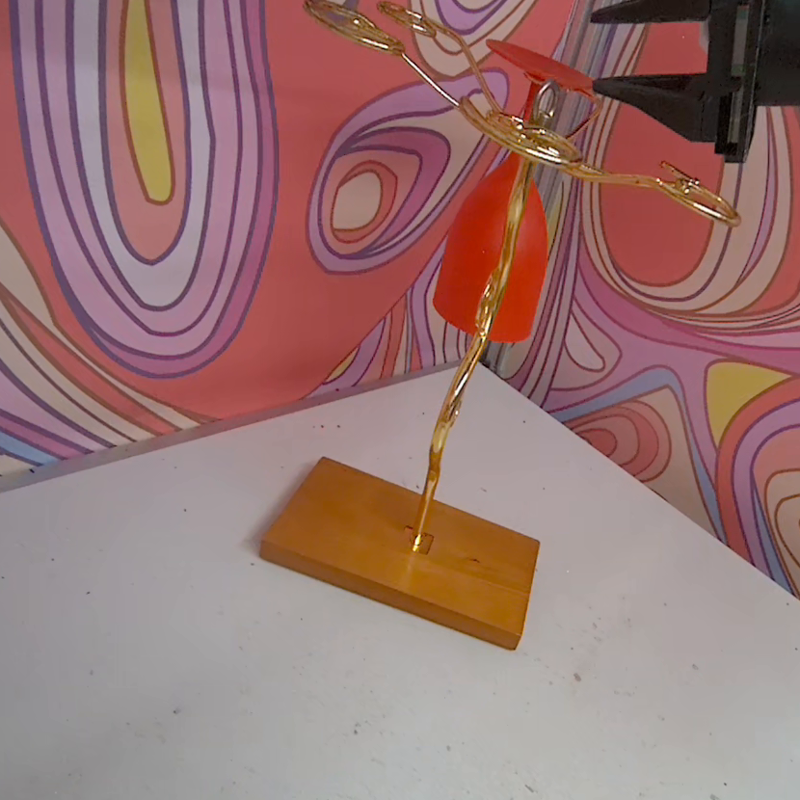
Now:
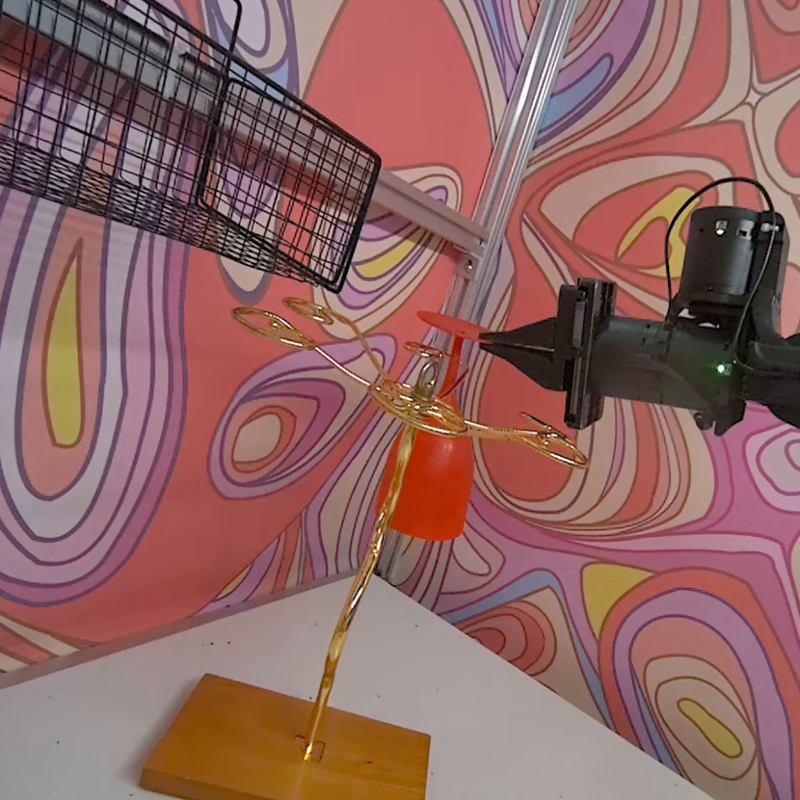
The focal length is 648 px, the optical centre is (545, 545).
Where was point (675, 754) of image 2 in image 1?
[790, 573]
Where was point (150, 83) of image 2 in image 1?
out of view
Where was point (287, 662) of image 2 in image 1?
[394, 451]
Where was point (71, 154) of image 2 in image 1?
out of view
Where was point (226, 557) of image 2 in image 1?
[331, 338]
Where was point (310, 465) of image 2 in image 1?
[414, 236]
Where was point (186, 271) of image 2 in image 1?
out of view
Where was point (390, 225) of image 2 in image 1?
out of view
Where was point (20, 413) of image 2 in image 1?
[108, 161]
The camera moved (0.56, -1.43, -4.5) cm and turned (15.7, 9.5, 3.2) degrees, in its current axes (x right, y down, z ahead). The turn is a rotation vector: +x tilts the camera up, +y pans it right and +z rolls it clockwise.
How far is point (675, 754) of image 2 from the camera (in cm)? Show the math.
Match in image 1: (790, 573)
Lens distortion: small, but non-square pixels can throw off triangulation
Depth by eye ~ 84.4 cm
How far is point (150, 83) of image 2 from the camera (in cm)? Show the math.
Match in image 1: out of view, so can't triangulate
Depth by eye ~ 42.3 cm
